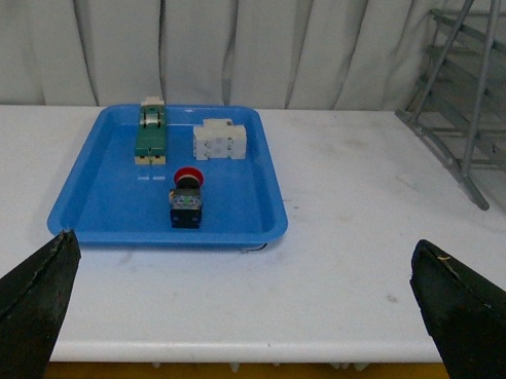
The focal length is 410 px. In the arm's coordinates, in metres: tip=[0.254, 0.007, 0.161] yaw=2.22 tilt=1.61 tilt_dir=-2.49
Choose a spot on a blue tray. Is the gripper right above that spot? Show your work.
Blue tray: pixel (110, 204)
Spot straight below the gripper: below the picture
Gap right in the picture ≈ -0.119 m
Gap up in the picture ≈ 0.350 m
Picture right, in the arm's axes = (cos(yaw), sin(yaw)) = (cos(2.22), sin(2.22)) = (-0.605, 0.797)
Picture up, in the arm's axes = (-sin(yaw), cos(yaw)) = (-0.797, -0.605)
Move = gap right × picture right + gap up × picture up = -0.119 × (-0.605, 0.797) + 0.350 × (-0.797, -0.605) = (-0.207, -0.307) m
Goal = tip + move = (0.254, 0.007) + (-0.207, -0.307) = (0.047, -0.300) m
Length of the move = √((-0.207)² + (-0.307)²) = 0.370 m
Lined up (within 0.02 m)? 0.370 ≥ 0.02, so no
